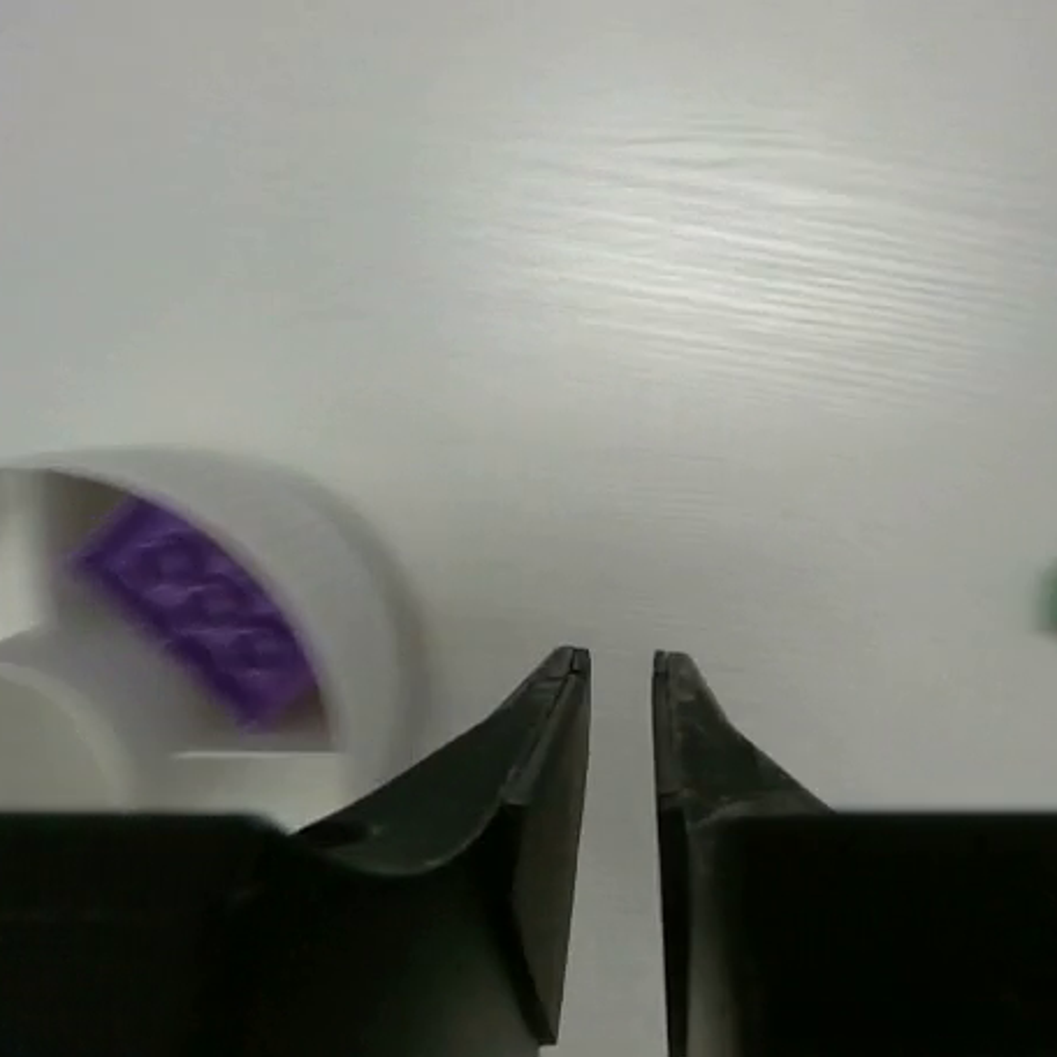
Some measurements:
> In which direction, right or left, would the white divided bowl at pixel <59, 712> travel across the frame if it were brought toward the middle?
Right
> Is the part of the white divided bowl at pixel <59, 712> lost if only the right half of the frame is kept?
Yes
